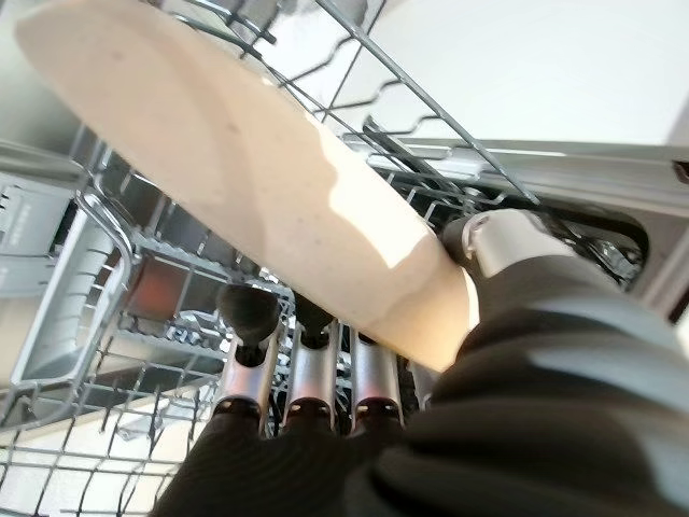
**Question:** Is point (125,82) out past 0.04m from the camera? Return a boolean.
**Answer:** true

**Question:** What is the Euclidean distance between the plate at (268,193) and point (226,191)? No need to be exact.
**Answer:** The distance is about 0.01m.

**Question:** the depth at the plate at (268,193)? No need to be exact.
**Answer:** Estimated at 0.08m.

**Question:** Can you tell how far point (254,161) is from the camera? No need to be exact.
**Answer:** 0.08m.

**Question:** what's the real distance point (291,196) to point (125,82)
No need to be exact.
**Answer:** I get 0.04m.

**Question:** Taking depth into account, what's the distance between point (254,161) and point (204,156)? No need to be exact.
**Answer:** They're about 0.01m apart.

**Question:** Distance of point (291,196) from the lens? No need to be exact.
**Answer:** Close to 0.08m.

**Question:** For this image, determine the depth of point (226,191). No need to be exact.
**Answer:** Around 0.07m.

